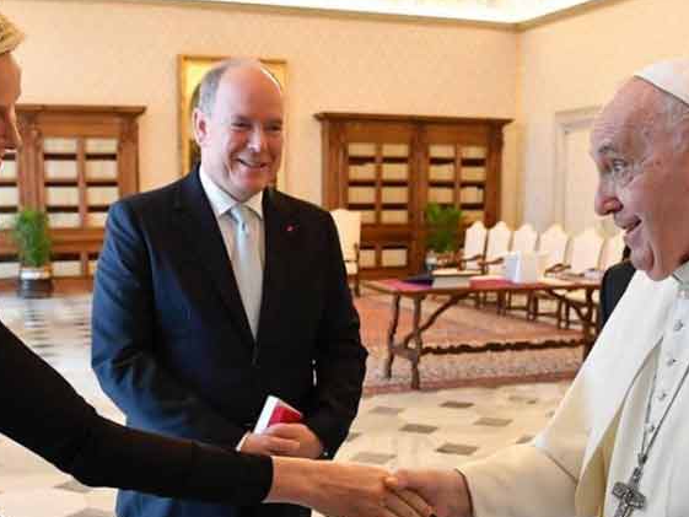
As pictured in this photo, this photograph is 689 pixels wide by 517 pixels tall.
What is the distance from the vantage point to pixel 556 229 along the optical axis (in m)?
11.2

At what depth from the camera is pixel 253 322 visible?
2.08 meters

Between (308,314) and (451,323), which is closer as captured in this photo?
(308,314)

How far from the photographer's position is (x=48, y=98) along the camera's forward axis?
12912 mm

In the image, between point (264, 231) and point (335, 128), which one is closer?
point (264, 231)

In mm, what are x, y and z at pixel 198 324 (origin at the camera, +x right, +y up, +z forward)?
(-323, -147, 2016)

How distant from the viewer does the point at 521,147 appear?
15064 mm

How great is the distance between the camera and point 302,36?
13895 millimetres

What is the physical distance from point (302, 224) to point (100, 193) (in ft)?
38.2

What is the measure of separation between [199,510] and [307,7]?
12602 mm

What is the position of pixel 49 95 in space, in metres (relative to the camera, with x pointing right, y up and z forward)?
(-4.12, 2.28, 12.91)

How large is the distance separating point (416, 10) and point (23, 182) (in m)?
6.52

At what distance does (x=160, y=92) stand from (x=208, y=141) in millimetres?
11699

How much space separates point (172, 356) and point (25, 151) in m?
11.6

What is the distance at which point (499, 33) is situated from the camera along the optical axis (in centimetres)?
1484

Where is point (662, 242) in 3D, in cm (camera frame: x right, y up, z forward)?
(56, 3, 160)

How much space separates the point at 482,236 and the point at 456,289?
208 inches

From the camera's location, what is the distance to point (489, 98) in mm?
14915

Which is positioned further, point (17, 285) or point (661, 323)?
point (17, 285)

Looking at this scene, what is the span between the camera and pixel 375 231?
14.1 meters

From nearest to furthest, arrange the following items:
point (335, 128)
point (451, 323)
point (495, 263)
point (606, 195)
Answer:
point (606, 195) → point (451, 323) → point (495, 263) → point (335, 128)

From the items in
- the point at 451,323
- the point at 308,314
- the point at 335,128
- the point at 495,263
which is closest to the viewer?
the point at 308,314

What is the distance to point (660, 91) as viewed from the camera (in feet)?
5.06
